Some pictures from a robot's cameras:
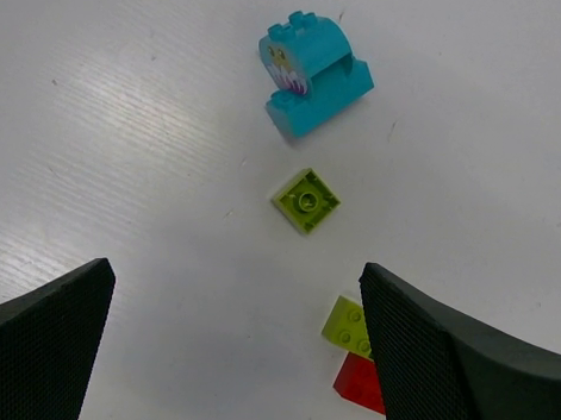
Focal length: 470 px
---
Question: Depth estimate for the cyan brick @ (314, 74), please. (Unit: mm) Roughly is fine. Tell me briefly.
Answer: 269 mm or so.

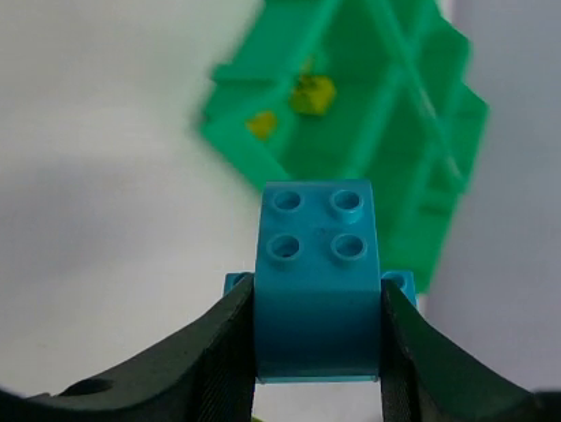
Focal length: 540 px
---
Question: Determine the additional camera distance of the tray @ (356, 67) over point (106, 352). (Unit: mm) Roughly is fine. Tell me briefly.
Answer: Estimated 121 mm.

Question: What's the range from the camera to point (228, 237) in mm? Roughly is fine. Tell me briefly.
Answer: Somewhere near 461 mm.

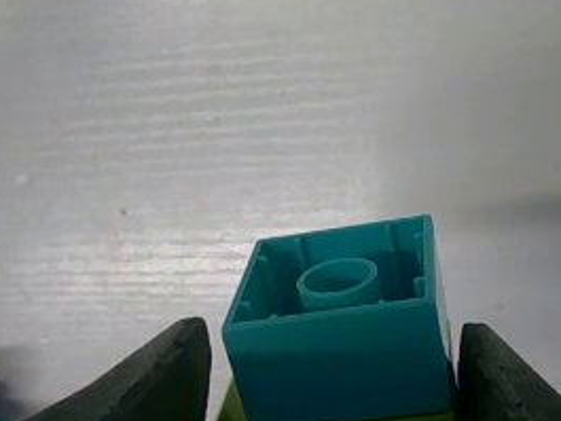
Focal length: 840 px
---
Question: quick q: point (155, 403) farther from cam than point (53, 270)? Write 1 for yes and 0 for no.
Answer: 0

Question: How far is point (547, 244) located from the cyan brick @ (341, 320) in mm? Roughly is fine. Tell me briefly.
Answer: It comes to 115 mm.

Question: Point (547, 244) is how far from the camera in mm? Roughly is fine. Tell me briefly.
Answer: It's about 222 mm away.

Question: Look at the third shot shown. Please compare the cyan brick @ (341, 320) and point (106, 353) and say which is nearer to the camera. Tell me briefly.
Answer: The cyan brick @ (341, 320), by the look of it.

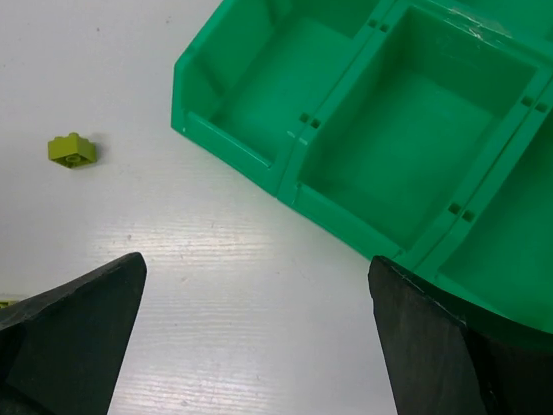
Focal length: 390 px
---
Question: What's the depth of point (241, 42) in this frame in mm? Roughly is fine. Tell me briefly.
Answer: Looks like 357 mm.

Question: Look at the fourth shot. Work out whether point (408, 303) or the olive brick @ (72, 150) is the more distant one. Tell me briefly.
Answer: The olive brick @ (72, 150) lies farther out.

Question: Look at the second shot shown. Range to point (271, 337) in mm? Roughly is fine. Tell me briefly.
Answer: Somewhere near 129 mm.

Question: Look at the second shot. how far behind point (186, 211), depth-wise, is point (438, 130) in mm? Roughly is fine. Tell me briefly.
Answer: Point (438, 130) is farther by 145 mm.

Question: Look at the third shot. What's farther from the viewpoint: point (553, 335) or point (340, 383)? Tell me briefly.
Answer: Point (553, 335) is the more distant one.

